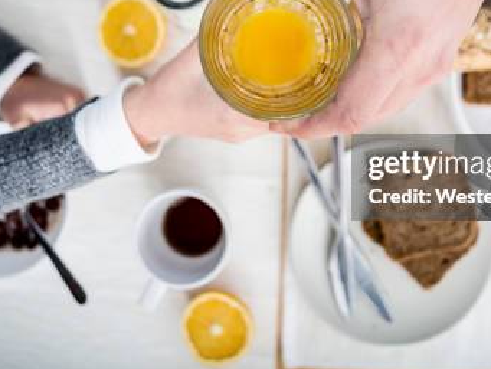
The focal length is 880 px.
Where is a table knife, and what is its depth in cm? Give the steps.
Position in the image: (357, 251)
Opposite edges: (295, 139), (389, 322)
Size in pixels = sqrt((389 - 295)**2 + (322 - 139)**2) = 206 px
Actual size ~ 19.6 cm
Depth = focal length * actual size / size in pixels = 880 * 19.6 / 206 = 83.7 cm
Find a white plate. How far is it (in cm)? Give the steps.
Position in the image: (390, 278)
Opposite edges: (290, 251), (470, 307)
Size in pixels = sqrt((470 - 290)**2 + (307 - 251)**2) = 189 px
Actual size ~ 18.4 cm
Depth = focal length * actual size / size in pixels = 880 * 18.4 / 189 = 85.7 cm
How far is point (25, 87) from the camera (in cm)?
88.8
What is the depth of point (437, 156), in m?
0.863
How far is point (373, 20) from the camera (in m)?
0.666
